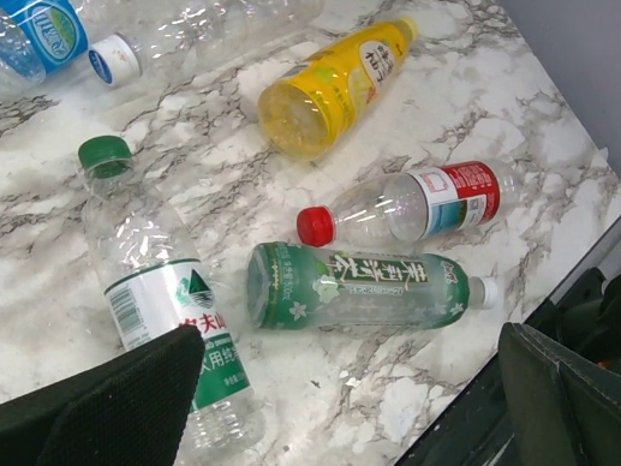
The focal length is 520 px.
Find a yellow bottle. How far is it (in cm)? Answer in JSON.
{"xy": [311, 106], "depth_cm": 40.3}
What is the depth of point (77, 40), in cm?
35.8
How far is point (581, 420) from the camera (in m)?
0.094
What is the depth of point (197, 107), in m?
0.432
